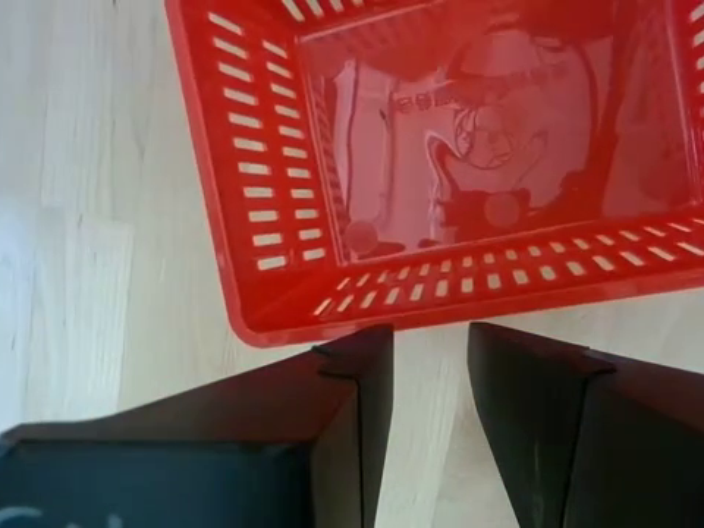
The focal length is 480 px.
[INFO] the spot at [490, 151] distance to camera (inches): 6.6
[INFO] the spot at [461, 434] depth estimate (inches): 6.9
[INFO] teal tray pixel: Not found.
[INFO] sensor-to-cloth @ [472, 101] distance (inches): Not found.
